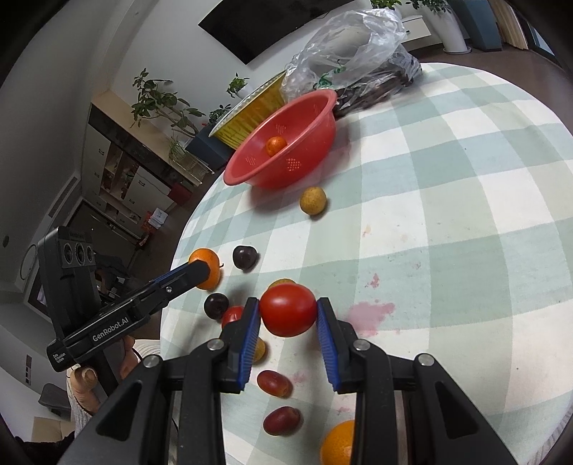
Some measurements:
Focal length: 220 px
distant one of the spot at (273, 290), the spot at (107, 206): The spot at (107, 206).
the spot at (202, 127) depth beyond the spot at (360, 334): 212.0 cm.
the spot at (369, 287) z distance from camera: 14.1 cm.
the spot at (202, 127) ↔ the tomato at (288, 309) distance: 282.0 cm.
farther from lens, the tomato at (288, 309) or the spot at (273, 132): The spot at (273, 132).
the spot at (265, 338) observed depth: 17.6 cm.
